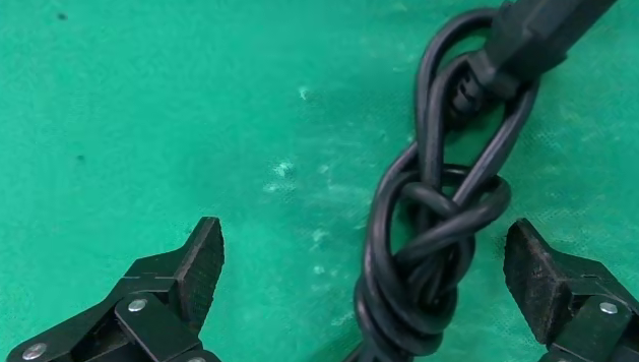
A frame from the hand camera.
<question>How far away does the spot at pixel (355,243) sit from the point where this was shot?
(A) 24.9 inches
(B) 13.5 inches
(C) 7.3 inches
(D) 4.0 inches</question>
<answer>(C) 7.3 inches</answer>
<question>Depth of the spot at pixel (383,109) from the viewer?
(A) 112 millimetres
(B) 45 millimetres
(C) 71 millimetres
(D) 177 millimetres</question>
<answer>(D) 177 millimetres</answer>
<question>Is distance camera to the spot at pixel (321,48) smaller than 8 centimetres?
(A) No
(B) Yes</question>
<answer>(A) No</answer>
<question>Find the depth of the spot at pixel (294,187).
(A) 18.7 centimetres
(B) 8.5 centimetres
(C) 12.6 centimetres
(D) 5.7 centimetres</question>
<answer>(A) 18.7 centimetres</answer>
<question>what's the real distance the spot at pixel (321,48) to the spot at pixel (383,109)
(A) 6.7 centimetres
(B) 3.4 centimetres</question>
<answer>(B) 3.4 centimetres</answer>
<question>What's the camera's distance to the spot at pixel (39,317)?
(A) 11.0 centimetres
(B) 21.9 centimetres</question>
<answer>(B) 21.9 centimetres</answer>
